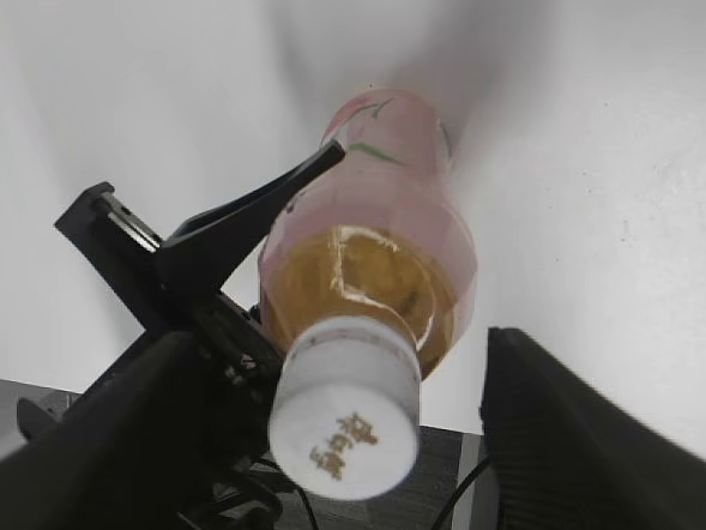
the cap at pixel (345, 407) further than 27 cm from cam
no

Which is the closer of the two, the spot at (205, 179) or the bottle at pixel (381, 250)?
Pretty sure it's the bottle at pixel (381, 250).

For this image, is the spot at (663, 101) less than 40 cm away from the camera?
yes

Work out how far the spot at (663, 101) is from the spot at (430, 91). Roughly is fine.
Somewhere around 11 cm.

